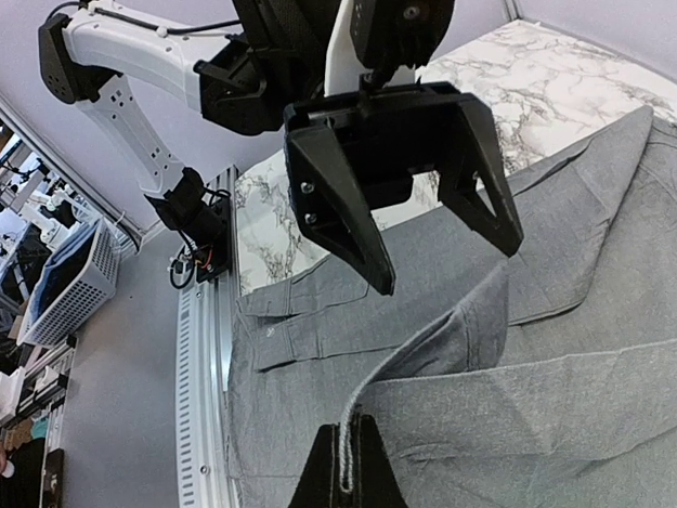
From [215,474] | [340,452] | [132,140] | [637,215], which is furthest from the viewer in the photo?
[132,140]

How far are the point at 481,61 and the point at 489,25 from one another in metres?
0.21

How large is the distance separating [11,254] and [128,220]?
2469mm

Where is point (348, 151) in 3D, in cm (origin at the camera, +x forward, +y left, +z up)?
(19.2, -0.5, 5.4)

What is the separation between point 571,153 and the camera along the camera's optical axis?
1.189 ft

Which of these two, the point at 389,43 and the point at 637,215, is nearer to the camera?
the point at 389,43

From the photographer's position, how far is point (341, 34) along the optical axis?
15.2 cm

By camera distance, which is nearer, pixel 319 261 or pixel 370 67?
pixel 370 67

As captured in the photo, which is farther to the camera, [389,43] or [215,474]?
[215,474]

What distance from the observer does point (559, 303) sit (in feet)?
0.92

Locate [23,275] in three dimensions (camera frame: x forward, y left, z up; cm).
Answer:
(222.8, 250.2, -17.9)

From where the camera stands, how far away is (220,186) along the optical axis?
74.7 centimetres

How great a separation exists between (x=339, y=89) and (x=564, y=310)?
253 mm

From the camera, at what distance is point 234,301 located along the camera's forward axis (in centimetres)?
50.5

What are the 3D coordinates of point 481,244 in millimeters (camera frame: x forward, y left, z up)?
(360, -145, 10)

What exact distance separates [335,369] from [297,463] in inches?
3.95

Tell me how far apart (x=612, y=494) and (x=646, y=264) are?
0.20 m

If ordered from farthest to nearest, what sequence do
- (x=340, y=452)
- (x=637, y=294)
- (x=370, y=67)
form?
(x=637, y=294) → (x=370, y=67) → (x=340, y=452)

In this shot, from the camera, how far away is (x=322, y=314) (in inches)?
15.87

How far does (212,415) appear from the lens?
1.313 feet

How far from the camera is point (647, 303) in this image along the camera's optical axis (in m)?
0.24

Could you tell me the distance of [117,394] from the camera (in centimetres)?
51.2

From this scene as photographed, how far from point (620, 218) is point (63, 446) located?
91.0cm
